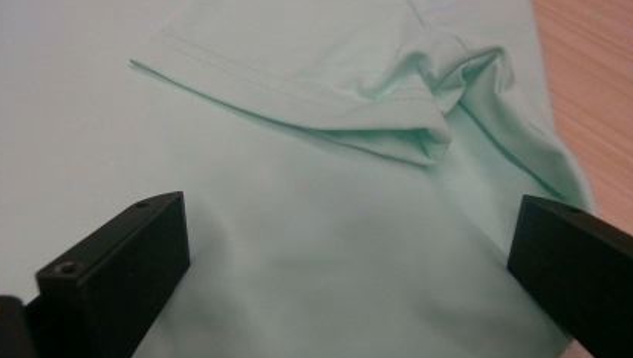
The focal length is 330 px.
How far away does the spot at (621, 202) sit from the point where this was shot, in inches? 4.1
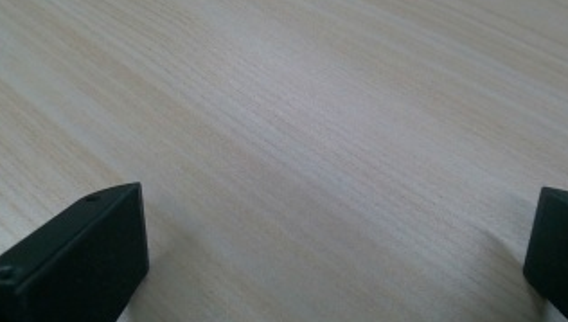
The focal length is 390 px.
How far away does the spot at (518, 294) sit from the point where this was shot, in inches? 3.6
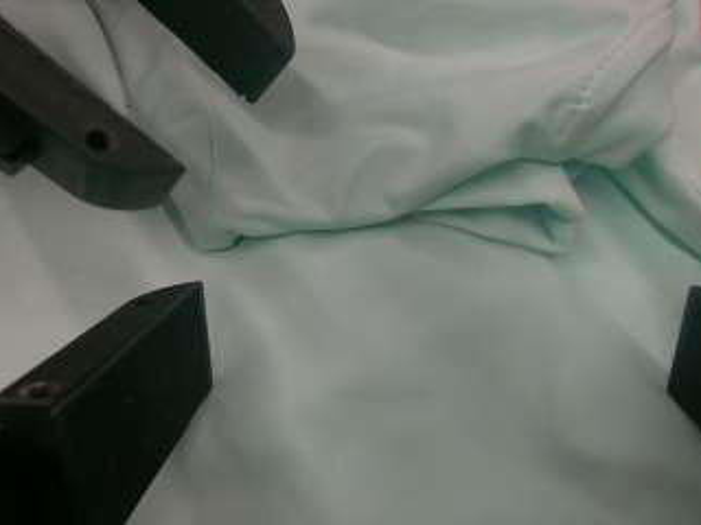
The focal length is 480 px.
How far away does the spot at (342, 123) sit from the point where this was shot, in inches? 4.6
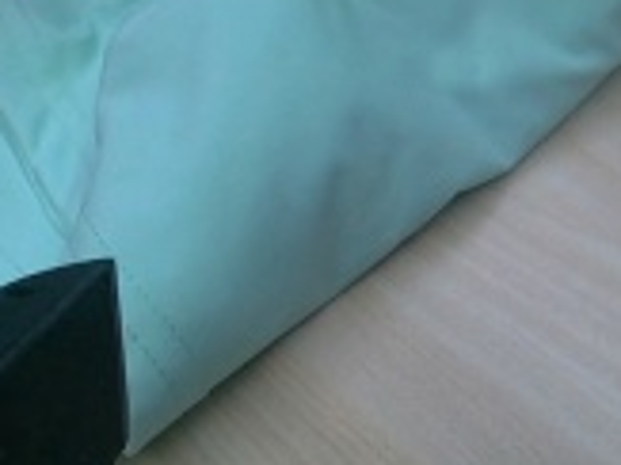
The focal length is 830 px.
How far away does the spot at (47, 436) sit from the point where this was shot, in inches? 3.1
